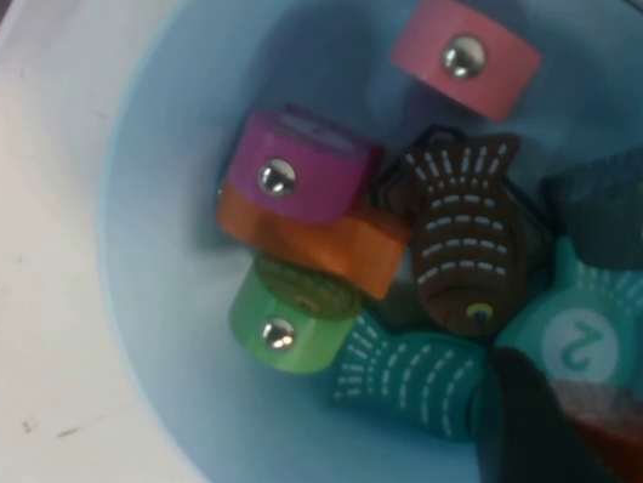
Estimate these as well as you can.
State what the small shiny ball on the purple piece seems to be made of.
Metal
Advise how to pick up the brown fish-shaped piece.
Grip its sides gently
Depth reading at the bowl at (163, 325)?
0.142 metres
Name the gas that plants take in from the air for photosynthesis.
Carbon dioxide
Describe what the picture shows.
A light blue bowl on a white surface holds colorful toy pieces, including fish shapes and pieces with shiny silver balls.
